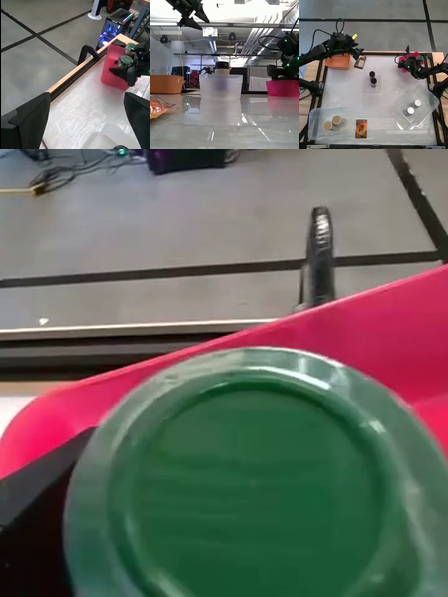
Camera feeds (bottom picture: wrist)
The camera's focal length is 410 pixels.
**Question:** How far do the fingertips need to slide left or right to match up with the green-capped jar at (267, 479)?
**Answer:** Right: 0.3 cm.

**Question:** How far away does the green-capped jar at (267, 479) sit from the point where this was shot?
A. 6.7 cm
B. 3.7 cm
C. 12.4 cm
**Answer:** A.

